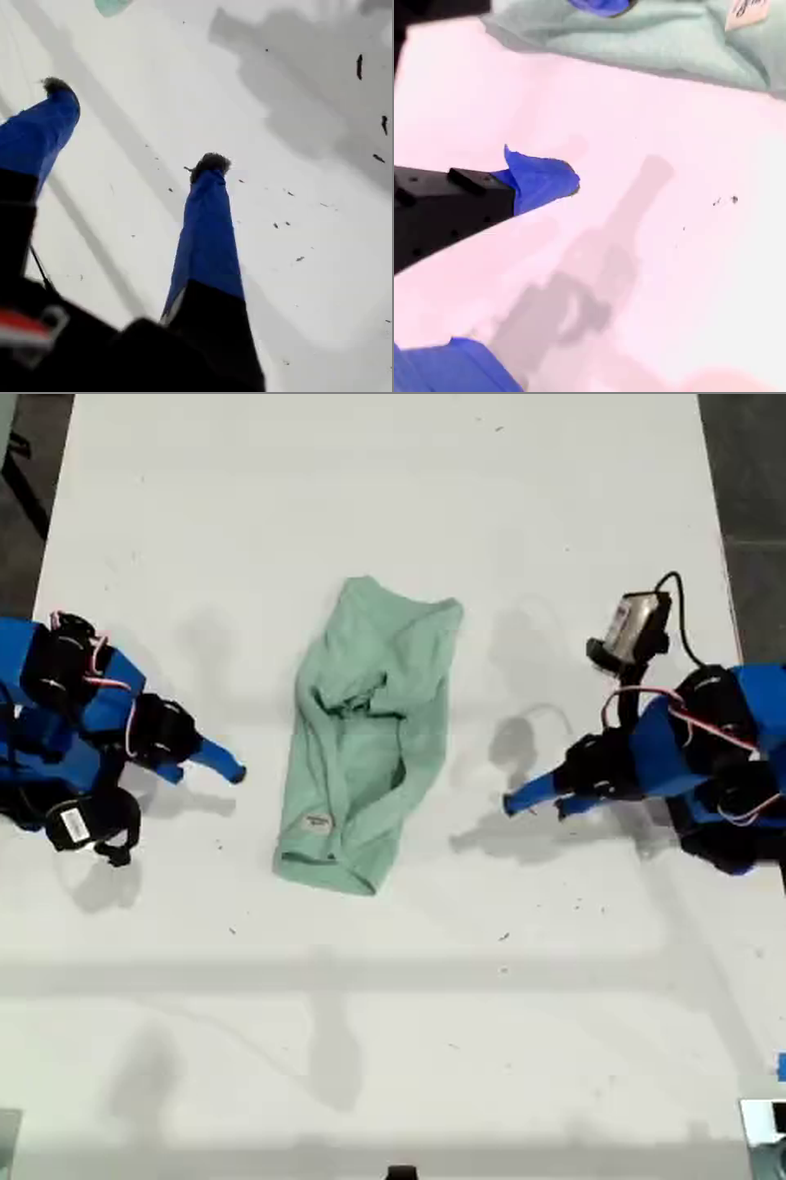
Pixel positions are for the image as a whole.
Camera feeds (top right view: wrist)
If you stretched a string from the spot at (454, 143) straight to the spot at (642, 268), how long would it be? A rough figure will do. approximately 16 cm
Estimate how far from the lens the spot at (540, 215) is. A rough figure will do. approximately 20 cm
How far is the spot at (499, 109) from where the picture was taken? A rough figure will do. approximately 24 cm
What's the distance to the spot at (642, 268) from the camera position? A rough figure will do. approximately 17 cm
